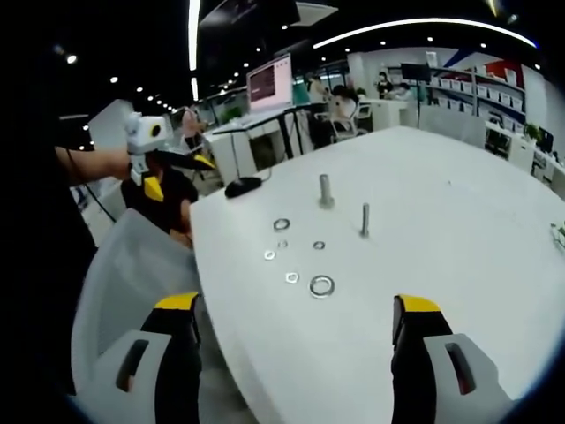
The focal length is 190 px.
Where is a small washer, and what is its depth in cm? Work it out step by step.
Position in the image: (320, 282)
Edge pixels: (308, 287), (334, 287)
Apparent size = 334 - 308 = 26 px
Real size ≈ 3.3 cm
Depth = focal length * real size / apparent size = 190 * 3.3 / 26 = 24.1 cm
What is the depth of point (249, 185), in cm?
49.4
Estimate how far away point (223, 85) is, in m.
3.577
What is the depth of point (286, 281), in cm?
24.7
